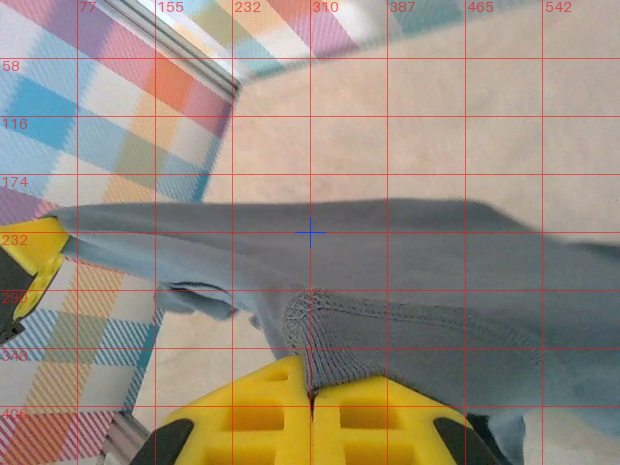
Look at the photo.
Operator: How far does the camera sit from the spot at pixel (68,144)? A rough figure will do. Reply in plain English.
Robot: The distance from the camera to the spot at pixel (68,144) is 64 cm.
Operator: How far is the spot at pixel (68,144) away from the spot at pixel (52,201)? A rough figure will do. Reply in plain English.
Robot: In the real scene, the spot at pixel (68,144) and the spot at pixel (52,201) are separated by 10 cm, point to point.
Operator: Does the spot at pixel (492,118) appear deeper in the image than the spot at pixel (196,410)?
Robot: Yep.
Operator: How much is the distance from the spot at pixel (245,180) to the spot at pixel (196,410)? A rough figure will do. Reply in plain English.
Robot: The distance separating the spot at pixel (245,180) and the spot at pixel (196,410) is roughly 65 cm.
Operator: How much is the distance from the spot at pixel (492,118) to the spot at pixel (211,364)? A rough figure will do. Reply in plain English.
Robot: The direct distance between the spot at pixel (492,118) and the spot at pixel (211,364) works out to 53 cm.
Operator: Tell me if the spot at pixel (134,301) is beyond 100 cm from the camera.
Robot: Nope.
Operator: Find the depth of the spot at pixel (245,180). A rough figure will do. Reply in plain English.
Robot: From the lens, the spot at pixel (245,180) is about 70 cm away.
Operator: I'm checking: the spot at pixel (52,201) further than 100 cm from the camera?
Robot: Nope.
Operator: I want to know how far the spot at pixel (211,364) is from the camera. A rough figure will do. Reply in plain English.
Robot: Measured from the camera, the spot at pixel (211,364) is 61 cm away.
